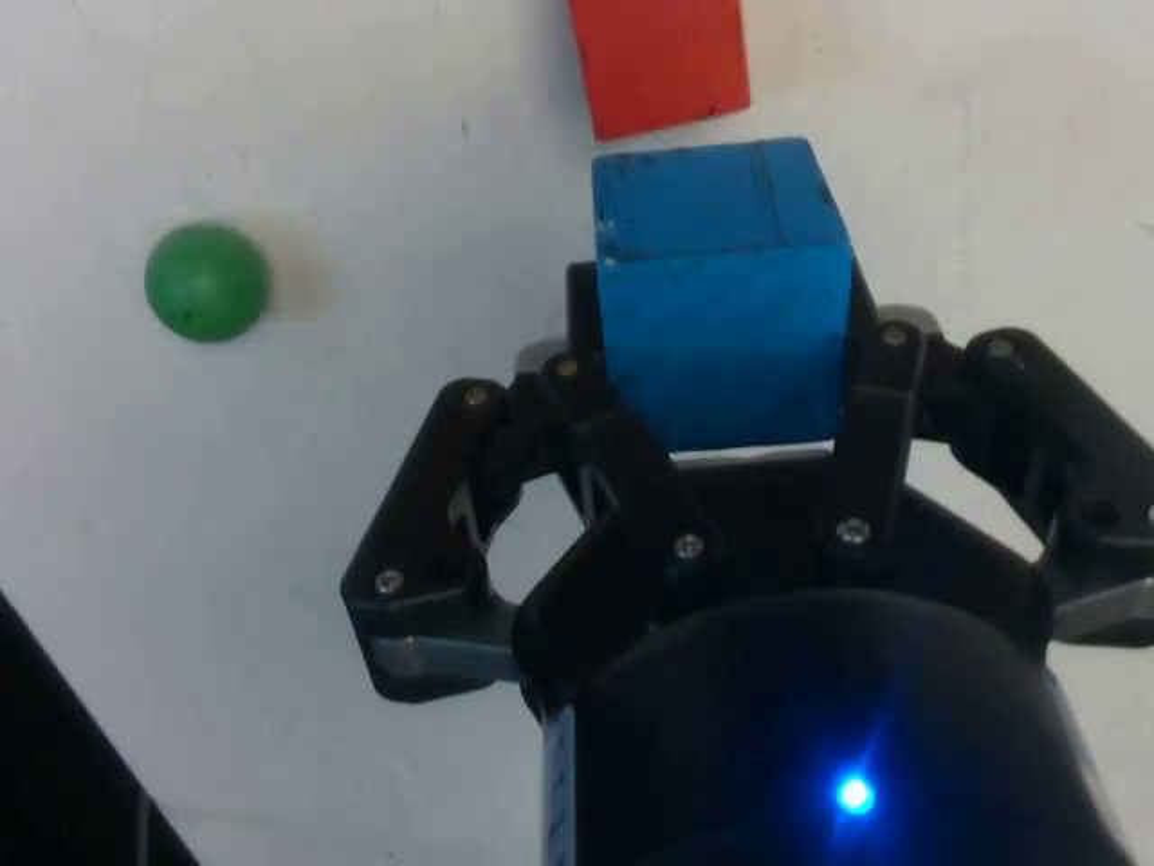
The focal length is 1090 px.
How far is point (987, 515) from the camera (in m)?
0.493
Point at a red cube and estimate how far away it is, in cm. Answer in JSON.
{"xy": [660, 62], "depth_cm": 33.2}
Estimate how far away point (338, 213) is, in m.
0.417
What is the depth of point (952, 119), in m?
0.387
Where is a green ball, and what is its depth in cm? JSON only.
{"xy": [208, 280], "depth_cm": 39.3}
